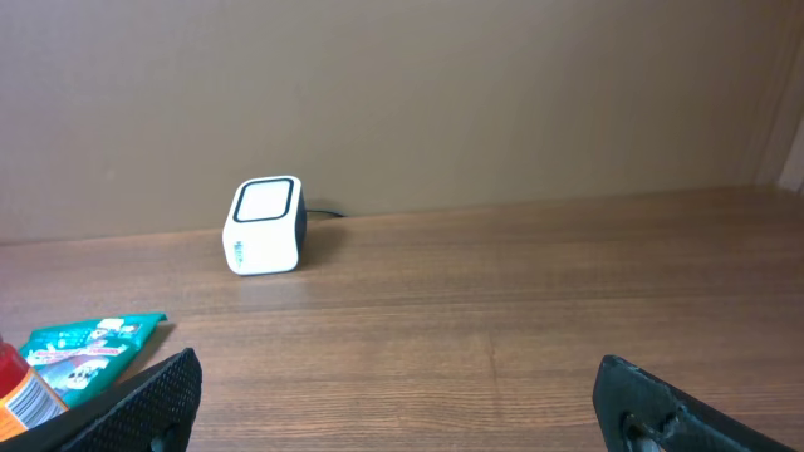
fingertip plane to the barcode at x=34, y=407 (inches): 3.1
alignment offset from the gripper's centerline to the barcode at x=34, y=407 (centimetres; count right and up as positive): [-19.0, -10.3]
